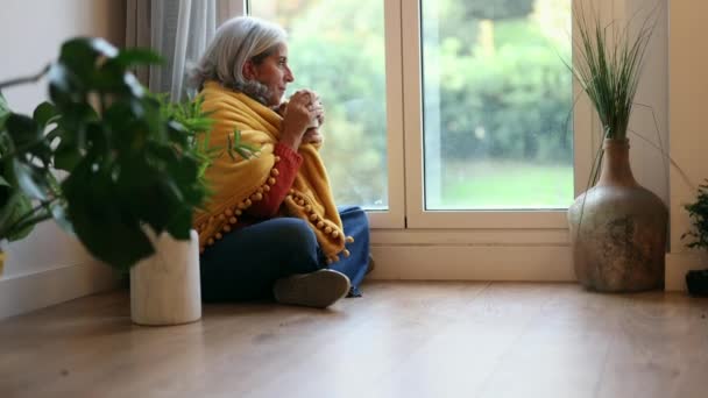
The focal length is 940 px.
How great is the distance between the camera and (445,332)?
2.15m

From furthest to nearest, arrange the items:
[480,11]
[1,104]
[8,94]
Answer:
[480,11]
[8,94]
[1,104]

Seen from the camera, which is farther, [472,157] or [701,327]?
[472,157]

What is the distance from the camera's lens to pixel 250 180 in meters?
2.59

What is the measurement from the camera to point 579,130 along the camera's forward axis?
292 cm

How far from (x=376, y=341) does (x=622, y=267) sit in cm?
92

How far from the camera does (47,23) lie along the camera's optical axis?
2688 mm

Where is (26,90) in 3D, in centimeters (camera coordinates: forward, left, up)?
(261, 91, 30)

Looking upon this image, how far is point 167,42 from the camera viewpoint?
300 centimetres

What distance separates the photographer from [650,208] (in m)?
2.62

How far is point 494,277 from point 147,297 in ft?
3.84

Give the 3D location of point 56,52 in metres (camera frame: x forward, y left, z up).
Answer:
(2.75, 0.87, 0.43)

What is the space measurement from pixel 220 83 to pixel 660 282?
141cm

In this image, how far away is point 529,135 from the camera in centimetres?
301

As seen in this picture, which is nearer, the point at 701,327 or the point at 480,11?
the point at 701,327

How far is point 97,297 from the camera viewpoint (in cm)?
286

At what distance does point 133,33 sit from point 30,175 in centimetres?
209

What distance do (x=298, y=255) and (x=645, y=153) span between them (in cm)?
111

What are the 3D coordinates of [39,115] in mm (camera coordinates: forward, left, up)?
(1859, 621, 164)

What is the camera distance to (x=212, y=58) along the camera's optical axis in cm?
282

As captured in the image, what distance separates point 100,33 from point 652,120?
1.73 meters

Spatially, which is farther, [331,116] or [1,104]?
[331,116]

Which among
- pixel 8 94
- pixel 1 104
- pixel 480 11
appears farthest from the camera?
pixel 480 11
